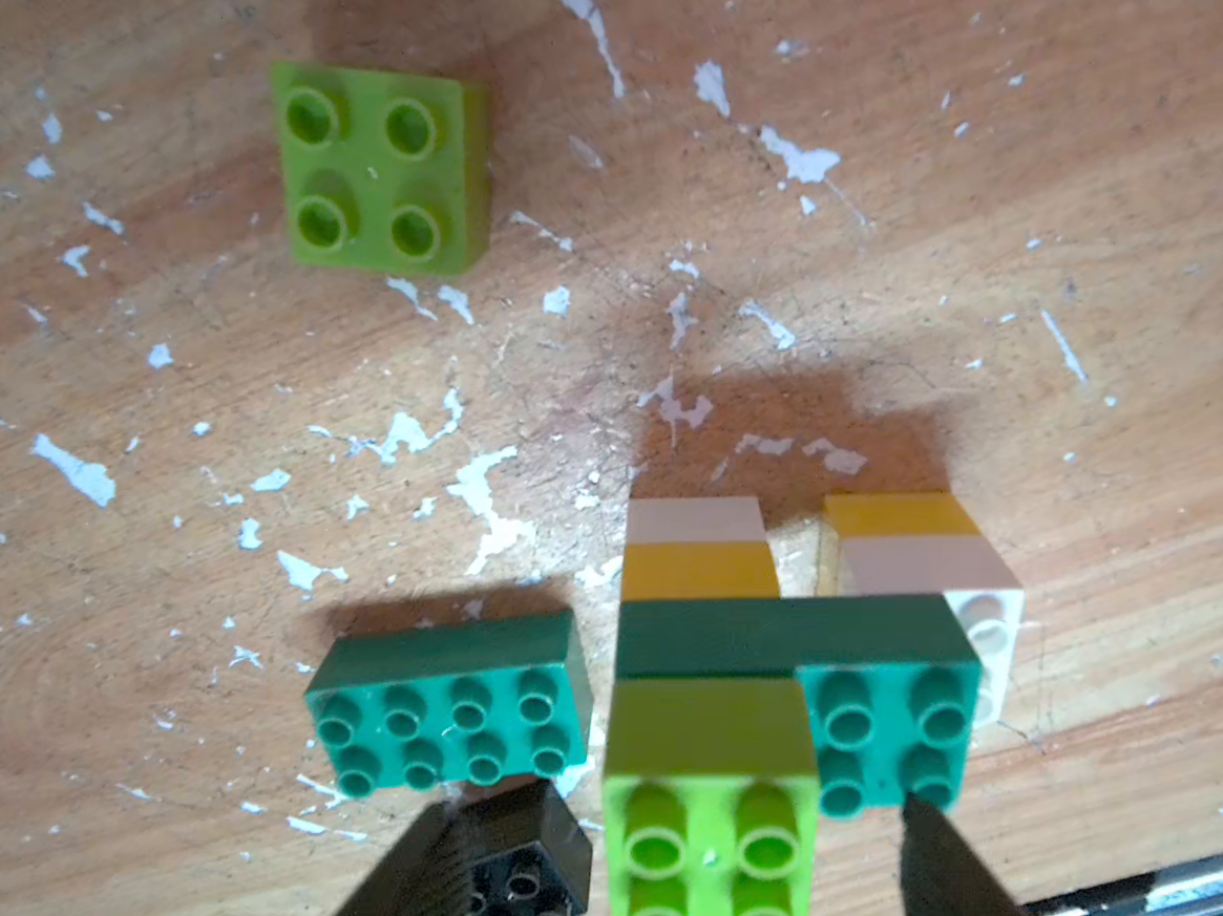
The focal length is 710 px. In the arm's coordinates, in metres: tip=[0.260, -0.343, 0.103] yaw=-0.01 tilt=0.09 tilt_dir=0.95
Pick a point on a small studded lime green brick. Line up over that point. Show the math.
Small studded lime green brick: at (383, 134)
Where the gripper would land: (668, 759)
Gap right in the picture ≈ -0.046 m
Gap up in the picture ≈ 0.082 m
Picture right, in the arm's axes = (cos(yaw), sin(yaw)) = (cos(-0.01), sin(-0.01)) = (1.000, -0.010)
Picture up, in the arm's axes = (-sin(yaw), cos(yaw)) = (0.010, 1.000)
Move = gap right × picture right + gap up × picture up = -0.046 × (1.000, -0.010) + 0.082 × (0.010, 1.000) = (-0.045, 0.082) m
New position = tip + move = (0.260, -0.343) + (-0.045, 0.082) = (0.215, -0.261) m
Length of the move = √((-0.045)² + 0.082²) = 0.094 m
Lined up before the move (within 0.02 m)? 0.094 ≥ 0.02, so no
